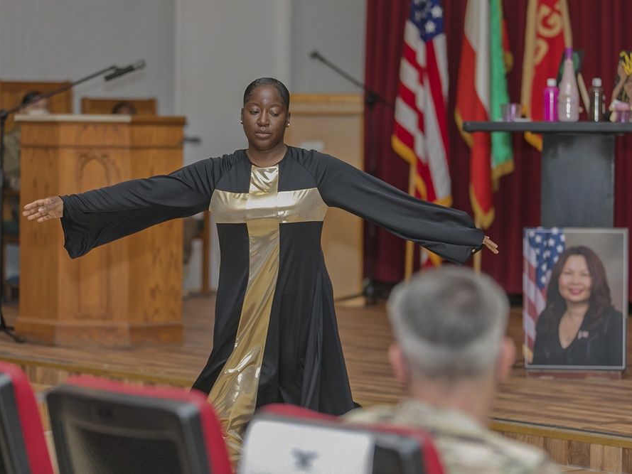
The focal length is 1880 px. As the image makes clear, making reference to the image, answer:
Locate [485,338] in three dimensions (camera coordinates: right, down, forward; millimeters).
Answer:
(236, 141, 2606)

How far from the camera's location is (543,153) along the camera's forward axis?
9.15 metres

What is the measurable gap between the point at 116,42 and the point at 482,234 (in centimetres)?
984

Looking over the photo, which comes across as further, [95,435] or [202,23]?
[202,23]

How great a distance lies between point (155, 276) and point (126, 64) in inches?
235

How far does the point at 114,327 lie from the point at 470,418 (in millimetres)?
8021

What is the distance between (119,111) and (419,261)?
2.78 meters

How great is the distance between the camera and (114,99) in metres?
15.9

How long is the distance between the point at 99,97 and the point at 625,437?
9.69m

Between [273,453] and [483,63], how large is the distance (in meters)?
9.48

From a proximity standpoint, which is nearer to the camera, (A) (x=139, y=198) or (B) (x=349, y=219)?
(A) (x=139, y=198)

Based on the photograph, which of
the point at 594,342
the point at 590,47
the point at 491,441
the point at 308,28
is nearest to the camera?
the point at 491,441

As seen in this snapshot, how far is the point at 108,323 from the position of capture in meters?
10.5

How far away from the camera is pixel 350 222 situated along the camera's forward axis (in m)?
13.5

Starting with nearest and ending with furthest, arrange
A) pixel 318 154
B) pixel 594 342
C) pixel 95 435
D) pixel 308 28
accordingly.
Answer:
pixel 95 435 < pixel 318 154 < pixel 594 342 < pixel 308 28

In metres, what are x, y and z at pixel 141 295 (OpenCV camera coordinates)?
(-0.98, 0.33, 10.61)

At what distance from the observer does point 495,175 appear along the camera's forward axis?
40.3ft

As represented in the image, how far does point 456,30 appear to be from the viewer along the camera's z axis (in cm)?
1369

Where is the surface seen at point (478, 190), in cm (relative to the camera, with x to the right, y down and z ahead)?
(107, -30, 1230)

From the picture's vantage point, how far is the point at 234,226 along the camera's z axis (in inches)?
261

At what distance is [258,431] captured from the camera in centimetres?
280

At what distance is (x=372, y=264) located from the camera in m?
14.7

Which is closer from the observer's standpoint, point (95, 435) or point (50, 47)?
point (95, 435)
